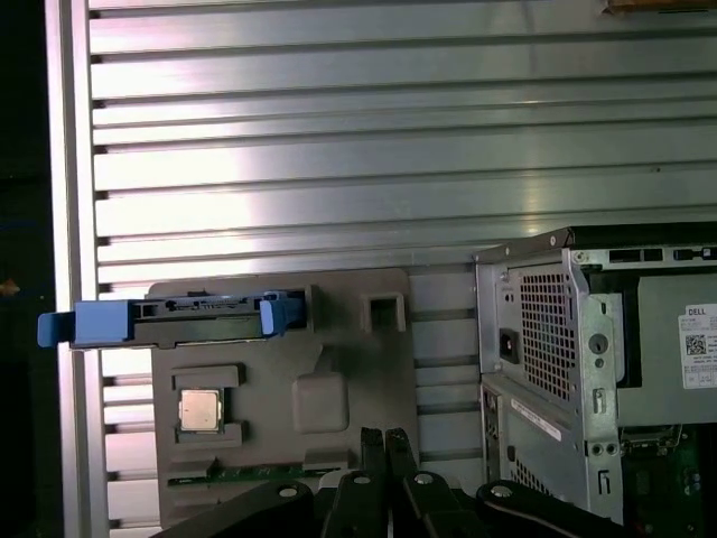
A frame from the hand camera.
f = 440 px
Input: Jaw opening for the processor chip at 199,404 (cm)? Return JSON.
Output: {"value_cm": 3.5}
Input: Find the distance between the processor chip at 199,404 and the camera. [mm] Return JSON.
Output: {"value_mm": 354}
